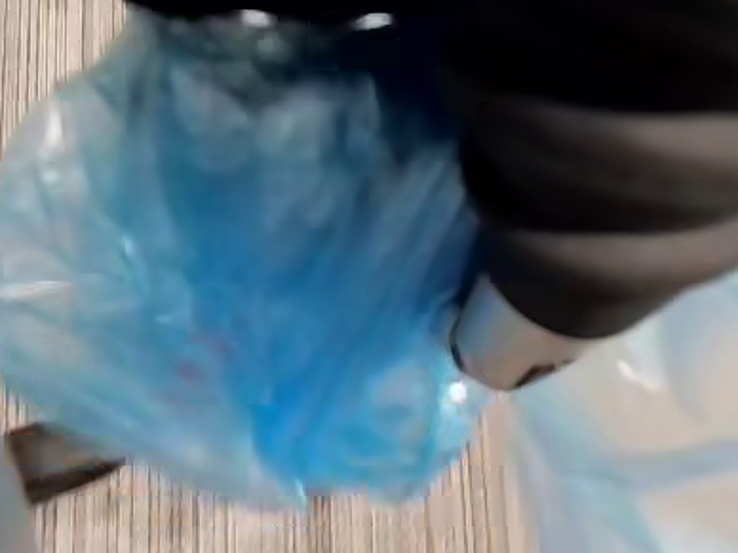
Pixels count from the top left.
Prompt: What's the range from the camera to pixel 128,521?
Response: around 0.522 meters

Prompt: What's the range from the camera to pixel 326,542?
Response: around 0.582 meters

Prompt: What's the range from the camera to pixel 156,531?
Response: around 0.529 meters

Prompt: What's the range from the camera to pixel 286,44?
Response: around 0.095 meters

Prompt: What's the range from the camera to pixel 52,116?
Response: around 0.123 meters

Prompt: What's the range from the camera to pixel 212,190?
Response: around 0.107 meters

Prompt: What's the depth of pixel 225,227 in this frame?
Response: around 0.108 meters

Prompt: What distance is there between pixel 212,190 and pixel 156,531?
Response: around 0.521 meters

